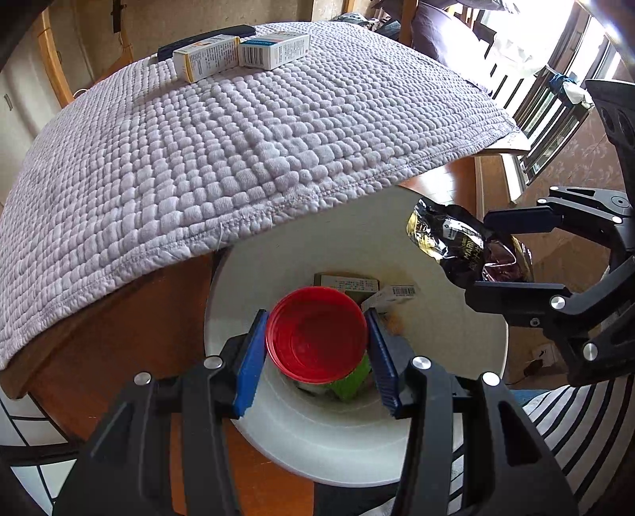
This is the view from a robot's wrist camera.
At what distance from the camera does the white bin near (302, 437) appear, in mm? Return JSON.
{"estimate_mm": 179}

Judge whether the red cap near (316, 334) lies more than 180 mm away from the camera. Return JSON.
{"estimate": false}

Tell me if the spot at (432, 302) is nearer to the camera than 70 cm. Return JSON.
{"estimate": true}

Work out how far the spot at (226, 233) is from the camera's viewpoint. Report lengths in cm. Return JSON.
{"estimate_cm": 10.7}

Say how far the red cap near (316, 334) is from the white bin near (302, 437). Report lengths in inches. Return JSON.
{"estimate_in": 5.5}

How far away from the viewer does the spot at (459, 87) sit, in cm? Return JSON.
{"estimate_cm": 22.9}

